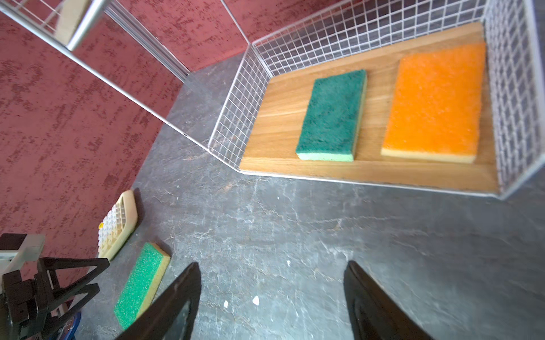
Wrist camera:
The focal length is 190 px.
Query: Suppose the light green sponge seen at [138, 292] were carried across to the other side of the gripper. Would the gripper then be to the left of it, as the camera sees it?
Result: Yes.
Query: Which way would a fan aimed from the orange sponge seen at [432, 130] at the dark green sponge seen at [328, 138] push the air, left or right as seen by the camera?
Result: Left.
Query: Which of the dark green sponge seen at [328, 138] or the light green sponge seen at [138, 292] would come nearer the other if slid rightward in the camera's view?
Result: The light green sponge.
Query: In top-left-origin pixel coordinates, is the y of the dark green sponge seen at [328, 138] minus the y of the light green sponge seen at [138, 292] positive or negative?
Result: Negative.
